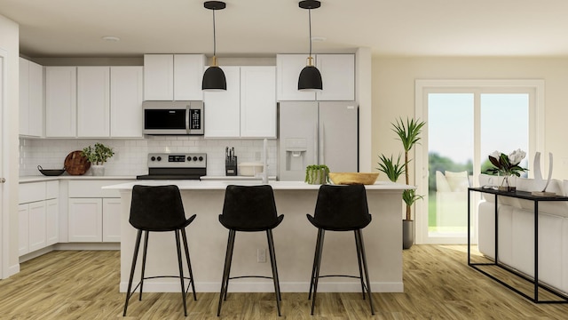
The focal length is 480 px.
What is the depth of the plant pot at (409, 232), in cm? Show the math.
Edge pixels: (408, 219), (408, 249)
Physical size ≈ 38.7 cm
Size in pixels = 249 − 219 = 30 px
Depth = focal length × physical size / size in pixels = 480 × 38.7 / 30 = 619.2 cm
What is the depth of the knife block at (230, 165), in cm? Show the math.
Edge pixels: (233, 155), (233, 176)
Physical size ≈ 28.2 cm
Size in pixels = 176 − 155 = 21 px
Depth = focal length × physical size / size in pixels = 480 × 28.2 / 21 = 644.6 cm
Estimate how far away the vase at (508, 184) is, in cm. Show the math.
Edge pixels: (498, 186), (516, 186)
Physical size ≈ 17.5 cm
Size in pixels = 516 − 498 = 18 px
Depth = focal length × physical size / size in pixels = 480 × 17.5 / 18 = 466.7 cm
